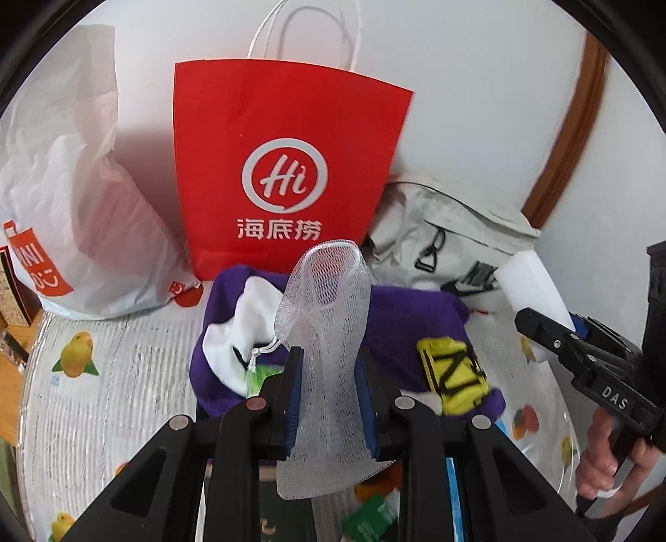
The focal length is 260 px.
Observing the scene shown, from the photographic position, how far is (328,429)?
0.364 feet

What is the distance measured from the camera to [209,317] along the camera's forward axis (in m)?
0.25

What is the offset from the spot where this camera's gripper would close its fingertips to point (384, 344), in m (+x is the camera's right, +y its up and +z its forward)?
(0.071, -0.034, 0.185)

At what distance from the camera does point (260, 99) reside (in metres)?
0.17

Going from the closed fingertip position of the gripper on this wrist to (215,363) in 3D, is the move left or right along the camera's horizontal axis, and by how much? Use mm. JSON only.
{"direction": "left", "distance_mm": 106}

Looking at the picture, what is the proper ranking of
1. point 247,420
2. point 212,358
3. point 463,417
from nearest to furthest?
point 247,420 < point 212,358 < point 463,417

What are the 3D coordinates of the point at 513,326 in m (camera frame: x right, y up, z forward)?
(0.378, -0.075, 0.421)

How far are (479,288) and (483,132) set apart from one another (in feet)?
0.96

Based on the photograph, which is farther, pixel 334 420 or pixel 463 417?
pixel 463 417

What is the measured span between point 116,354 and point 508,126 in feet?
2.39

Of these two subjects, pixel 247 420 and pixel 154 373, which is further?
pixel 154 373

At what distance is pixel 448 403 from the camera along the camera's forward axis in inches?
9.87

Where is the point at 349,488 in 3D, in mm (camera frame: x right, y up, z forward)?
(20, -196, 196)

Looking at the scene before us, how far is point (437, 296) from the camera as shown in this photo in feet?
1.17

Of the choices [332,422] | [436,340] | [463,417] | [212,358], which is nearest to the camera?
[332,422]

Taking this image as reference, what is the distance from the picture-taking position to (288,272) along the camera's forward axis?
0.34 meters

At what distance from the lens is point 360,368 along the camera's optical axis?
0.340ft

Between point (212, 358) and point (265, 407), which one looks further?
point (212, 358)

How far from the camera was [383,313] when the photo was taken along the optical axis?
0.35 m

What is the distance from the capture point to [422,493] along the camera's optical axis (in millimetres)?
40

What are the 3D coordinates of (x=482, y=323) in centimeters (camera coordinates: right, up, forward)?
(27.8, -6.1, 40.0)

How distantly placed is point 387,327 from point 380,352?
4.4 centimetres

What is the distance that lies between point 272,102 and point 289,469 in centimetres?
26.0

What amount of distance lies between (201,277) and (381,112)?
0.973 feet

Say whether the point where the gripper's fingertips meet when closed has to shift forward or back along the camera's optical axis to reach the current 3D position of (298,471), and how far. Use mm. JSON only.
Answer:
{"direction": "back", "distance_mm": 36}

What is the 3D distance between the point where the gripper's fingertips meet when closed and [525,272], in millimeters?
147

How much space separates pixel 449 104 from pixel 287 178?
0.31 metres
